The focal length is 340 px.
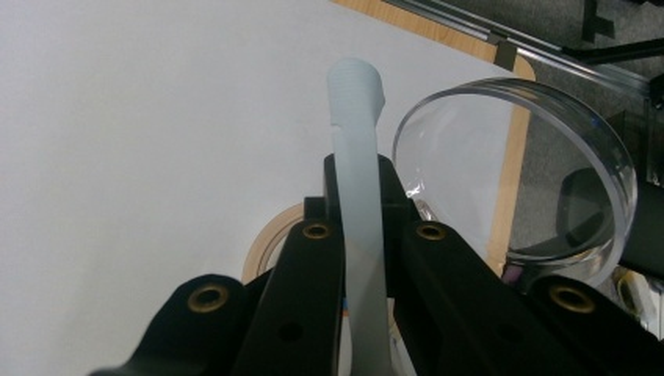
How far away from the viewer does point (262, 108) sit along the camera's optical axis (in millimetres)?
269

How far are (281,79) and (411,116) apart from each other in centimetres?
18.6

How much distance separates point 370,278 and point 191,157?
0.21m

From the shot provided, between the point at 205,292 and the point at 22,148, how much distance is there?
0.26 m

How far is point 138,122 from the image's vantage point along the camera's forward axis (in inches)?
9.93

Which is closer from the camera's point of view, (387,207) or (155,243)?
(387,207)

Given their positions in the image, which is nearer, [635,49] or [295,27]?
[295,27]

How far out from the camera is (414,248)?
0.239 feet

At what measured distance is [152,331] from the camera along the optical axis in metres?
0.05

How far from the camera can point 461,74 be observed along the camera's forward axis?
1.007ft

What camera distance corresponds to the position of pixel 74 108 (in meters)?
0.25

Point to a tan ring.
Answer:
(267,242)

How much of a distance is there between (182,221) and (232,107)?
9.5 cm

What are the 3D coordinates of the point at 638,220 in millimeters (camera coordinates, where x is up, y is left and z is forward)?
(-31, -302, 332)

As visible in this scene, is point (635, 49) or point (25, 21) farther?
point (635, 49)

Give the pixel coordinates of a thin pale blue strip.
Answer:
(356, 101)

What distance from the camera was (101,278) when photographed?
224 mm

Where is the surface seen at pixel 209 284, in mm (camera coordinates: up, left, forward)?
(-18, 24, 65)

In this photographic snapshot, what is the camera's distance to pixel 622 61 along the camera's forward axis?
3.790 ft

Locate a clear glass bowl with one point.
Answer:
(548, 157)
